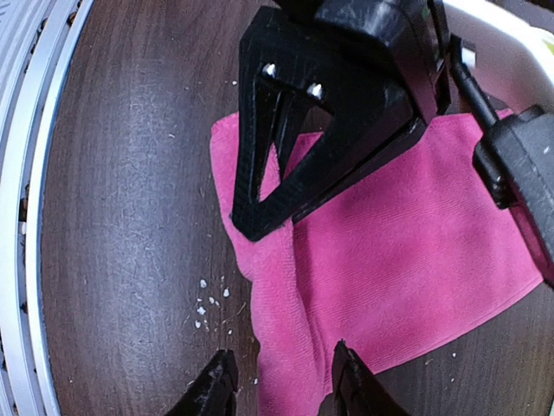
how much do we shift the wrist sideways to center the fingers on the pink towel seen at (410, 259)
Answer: 7.4 cm to the right
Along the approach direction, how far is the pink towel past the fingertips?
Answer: approx. 7.0 cm
